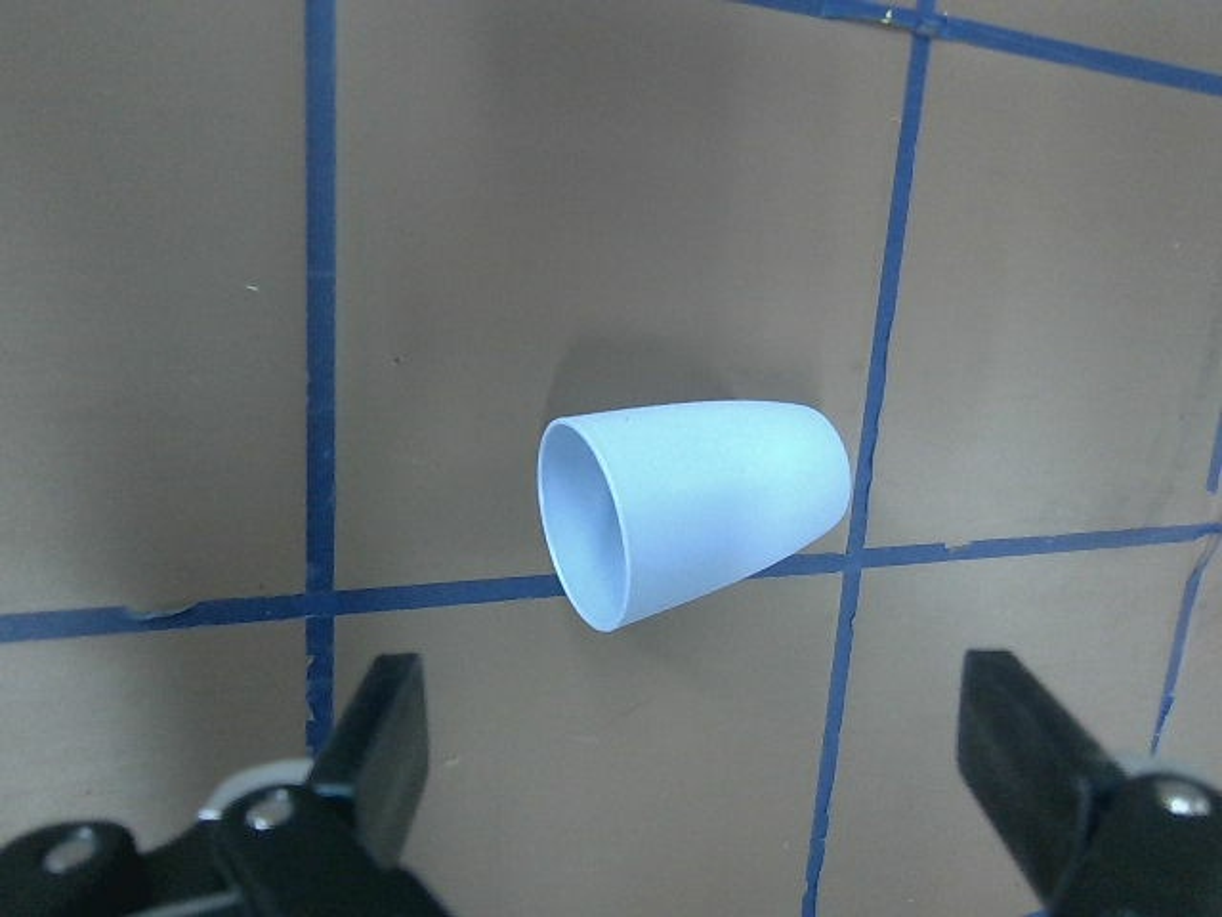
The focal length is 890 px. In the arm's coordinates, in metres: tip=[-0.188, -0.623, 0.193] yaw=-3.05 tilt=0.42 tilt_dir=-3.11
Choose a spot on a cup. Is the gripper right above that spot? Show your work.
Cup: pixel (669, 501)
Spot straight below the gripper: (451, 449)
Offset right in the picture ≈ 0.057 m
Offset up in the picture ≈ -0.009 m
Picture right, in the arm's axes = (cos(yaw), sin(yaw)) = (cos(-3.05), sin(-3.05)) = (-0.996, -0.091)
Picture up, in the arm's axes = (-sin(yaw), cos(yaw)) = (0.091, -0.996)
Move = offset right · picture right + offset up · picture up = 0.057 · (-0.996, -0.091) + (-0.009) · (0.091, -0.996) = (-0.058, 0.004) m
Goal = tip + move = (-0.188, -0.623) + (-0.058, 0.004) = (-0.246, -0.619) m
Distance to move = √((-0.058)² + 0.004²) = 0.058 m
Lined up (within 0.02 m)? 0.058 ≥ 0.02, so no
